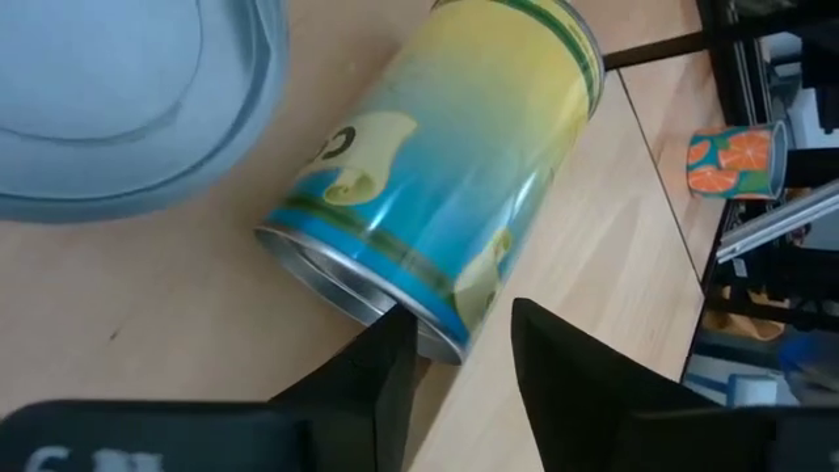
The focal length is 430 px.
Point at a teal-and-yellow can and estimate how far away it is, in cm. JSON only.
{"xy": [397, 224], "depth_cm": 9.2}
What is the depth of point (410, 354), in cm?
8.6
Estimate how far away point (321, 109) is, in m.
0.144
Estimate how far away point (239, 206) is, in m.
0.128
